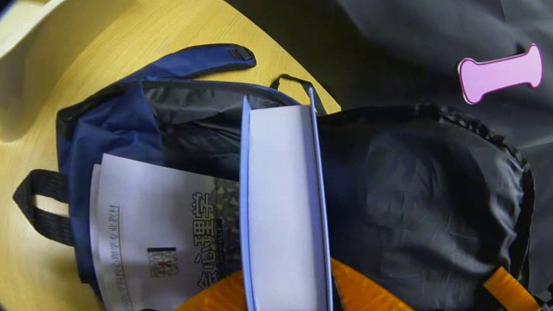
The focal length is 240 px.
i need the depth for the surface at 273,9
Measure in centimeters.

approx. 37.3 cm

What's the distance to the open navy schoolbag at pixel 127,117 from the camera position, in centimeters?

approx. 17.4 cm

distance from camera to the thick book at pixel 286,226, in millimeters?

approx. 98 mm

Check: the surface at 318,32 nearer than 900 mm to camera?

yes

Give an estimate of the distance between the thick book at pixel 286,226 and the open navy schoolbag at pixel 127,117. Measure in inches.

approx. 6.9 in

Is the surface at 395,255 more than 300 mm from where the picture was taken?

no

